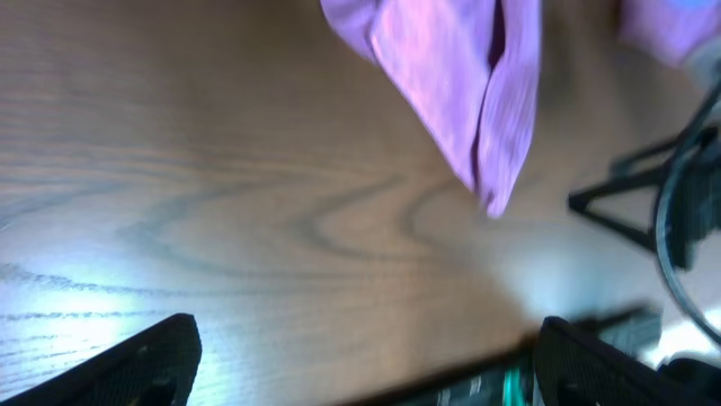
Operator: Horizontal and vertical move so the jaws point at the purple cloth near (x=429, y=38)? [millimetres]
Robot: 55 millimeters right and 62 millimeters up
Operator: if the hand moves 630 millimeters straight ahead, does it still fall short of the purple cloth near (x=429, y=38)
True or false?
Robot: false
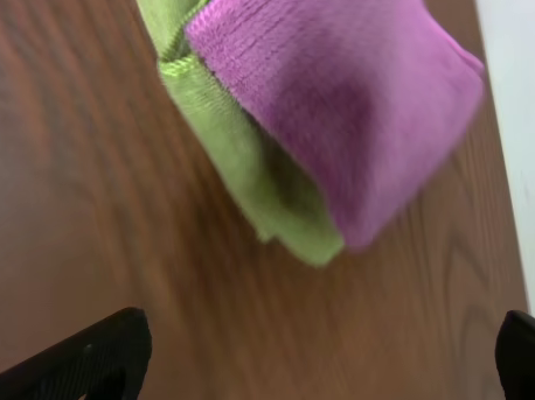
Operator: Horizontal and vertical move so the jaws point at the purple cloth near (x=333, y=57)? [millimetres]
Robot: 8 millimeters right and 49 millimeters up
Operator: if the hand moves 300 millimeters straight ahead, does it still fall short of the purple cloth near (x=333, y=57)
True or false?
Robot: false
